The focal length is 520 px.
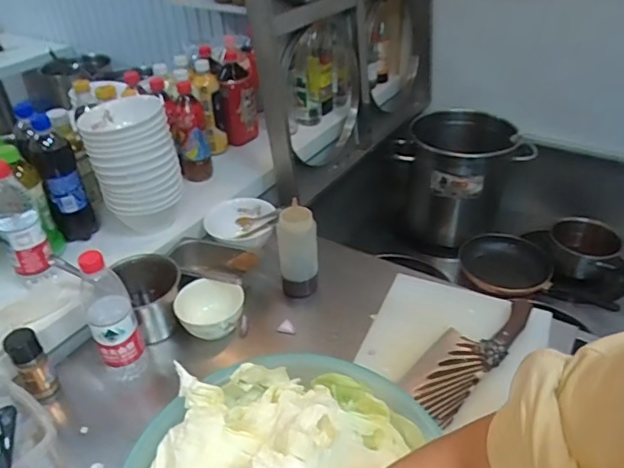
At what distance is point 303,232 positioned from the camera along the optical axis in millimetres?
893

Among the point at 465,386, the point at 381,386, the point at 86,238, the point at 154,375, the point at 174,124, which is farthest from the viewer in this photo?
the point at 174,124

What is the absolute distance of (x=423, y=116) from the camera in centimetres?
182.0

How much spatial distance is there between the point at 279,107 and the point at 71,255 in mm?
523

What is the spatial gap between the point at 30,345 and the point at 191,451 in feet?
1.200

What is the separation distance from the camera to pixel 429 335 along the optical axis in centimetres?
82.5

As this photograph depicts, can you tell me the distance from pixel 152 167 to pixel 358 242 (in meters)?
1.046

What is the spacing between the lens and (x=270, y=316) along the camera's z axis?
0.937m

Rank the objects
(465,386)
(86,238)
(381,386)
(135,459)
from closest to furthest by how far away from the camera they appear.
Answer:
(135,459), (381,386), (465,386), (86,238)

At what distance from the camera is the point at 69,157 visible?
93.9 cm

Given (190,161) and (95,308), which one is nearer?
(95,308)

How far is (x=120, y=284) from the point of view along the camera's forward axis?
0.771m

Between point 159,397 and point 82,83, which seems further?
point 82,83

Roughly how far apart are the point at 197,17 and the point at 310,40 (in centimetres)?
117.5

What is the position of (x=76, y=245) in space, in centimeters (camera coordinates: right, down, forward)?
(-46.2, 2.2, 101.7)

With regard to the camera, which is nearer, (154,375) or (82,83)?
(154,375)

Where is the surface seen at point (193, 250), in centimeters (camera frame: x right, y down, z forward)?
(-22.7, 3.2, 99.7)

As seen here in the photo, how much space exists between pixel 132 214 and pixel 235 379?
47.8 cm

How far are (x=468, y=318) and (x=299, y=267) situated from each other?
30.2 cm

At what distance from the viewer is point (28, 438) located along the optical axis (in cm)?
69.7

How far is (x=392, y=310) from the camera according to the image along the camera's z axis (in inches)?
34.14

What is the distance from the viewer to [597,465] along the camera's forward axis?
0.267 m

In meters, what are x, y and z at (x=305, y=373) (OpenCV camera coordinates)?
(-0.008, 0.180, 0.668)
